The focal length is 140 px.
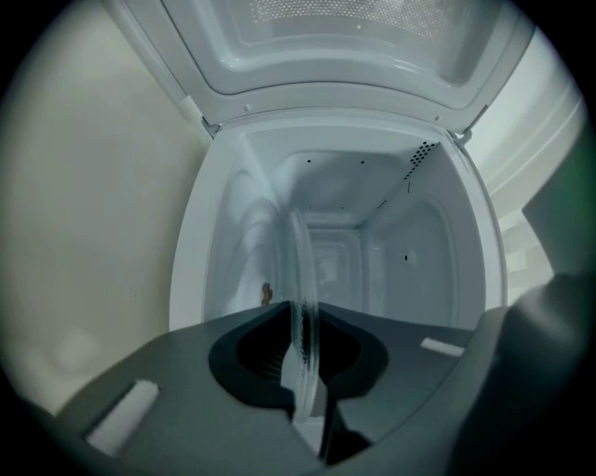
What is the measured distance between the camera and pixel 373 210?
22.5 cm

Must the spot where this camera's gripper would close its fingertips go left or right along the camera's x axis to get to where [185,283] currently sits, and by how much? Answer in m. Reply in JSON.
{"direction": "left", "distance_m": 0.071}

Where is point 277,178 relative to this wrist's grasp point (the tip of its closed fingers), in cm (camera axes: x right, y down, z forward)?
(-3.2, -12.1, 4.8)

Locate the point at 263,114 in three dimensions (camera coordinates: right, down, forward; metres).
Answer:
(-0.025, -0.090, 0.084)

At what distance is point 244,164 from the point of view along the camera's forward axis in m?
0.10

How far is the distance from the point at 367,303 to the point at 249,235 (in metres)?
0.28

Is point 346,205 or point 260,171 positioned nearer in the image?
point 260,171

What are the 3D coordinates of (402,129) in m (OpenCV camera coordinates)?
(0.083, -0.084, 0.079)

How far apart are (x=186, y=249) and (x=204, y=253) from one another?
0.01 m

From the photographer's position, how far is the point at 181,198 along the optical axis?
8.5 cm

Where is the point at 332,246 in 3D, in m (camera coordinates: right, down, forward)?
(0.082, 0.025, 0.315)

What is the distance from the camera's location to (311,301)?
0.10 m

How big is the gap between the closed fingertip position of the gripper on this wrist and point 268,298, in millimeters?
86

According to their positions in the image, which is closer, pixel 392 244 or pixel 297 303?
pixel 297 303

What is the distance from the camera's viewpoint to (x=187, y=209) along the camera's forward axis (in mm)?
77

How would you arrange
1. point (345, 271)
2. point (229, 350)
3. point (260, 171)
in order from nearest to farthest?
point (229, 350) < point (260, 171) < point (345, 271)

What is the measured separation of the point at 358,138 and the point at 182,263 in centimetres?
15.2

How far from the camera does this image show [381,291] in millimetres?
226

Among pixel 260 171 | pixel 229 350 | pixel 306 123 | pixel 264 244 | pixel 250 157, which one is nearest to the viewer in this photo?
pixel 229 350

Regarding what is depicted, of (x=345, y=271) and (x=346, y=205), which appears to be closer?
(x=346, y=205)

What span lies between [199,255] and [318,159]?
0.14 meters

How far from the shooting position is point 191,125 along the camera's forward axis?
7.8cm

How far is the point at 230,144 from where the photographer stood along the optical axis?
89 mm

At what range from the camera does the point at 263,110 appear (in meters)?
0.08

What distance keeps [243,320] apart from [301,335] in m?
0.05

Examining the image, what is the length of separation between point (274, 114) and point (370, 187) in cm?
15.2

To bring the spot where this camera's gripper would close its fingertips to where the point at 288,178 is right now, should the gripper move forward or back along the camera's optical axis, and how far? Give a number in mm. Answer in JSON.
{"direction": "forward", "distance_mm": 58}
